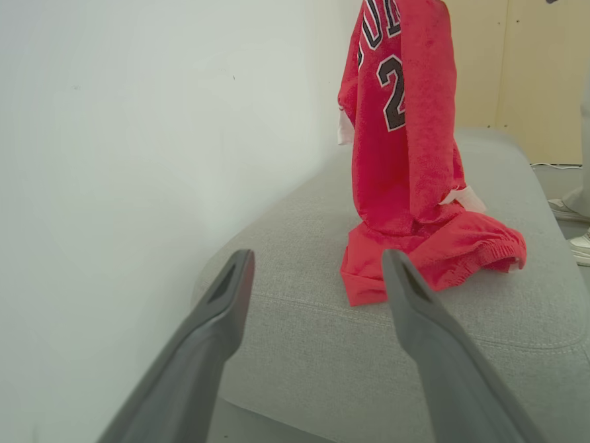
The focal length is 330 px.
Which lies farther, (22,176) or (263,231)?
(263,231)

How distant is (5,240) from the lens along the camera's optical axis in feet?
1.27

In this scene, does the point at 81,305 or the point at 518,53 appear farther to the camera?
the point at 518,53

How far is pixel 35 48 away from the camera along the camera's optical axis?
379 millimetres

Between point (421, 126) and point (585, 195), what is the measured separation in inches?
40.01

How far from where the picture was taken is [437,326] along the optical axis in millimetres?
70

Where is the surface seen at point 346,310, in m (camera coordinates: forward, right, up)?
(0.368, 0.060, -0.102)

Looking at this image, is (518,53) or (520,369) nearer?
(520,369)

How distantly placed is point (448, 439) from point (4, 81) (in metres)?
0.50

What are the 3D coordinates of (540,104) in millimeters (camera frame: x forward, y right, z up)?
(1452, 1209, 580)

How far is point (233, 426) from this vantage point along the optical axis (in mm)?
557

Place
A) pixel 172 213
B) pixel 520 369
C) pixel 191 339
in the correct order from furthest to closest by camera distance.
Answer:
1. pixel 172 213
2. pixel 520 369
3. pixel 191 339

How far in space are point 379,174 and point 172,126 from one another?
380 mm

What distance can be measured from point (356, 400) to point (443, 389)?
1.155 ft

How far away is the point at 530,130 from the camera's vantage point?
151.6cm

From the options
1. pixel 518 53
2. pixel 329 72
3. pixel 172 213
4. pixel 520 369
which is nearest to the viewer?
pixel 520 369

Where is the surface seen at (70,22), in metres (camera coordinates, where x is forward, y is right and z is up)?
(0.404, -0.279, 0.247)

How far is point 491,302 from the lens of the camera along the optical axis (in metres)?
0.32

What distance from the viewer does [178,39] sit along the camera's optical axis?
0.54 m

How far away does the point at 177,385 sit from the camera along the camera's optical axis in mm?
61

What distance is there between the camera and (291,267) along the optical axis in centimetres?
43.3

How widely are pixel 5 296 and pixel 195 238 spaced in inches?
11.57

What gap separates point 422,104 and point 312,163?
74.9 cm
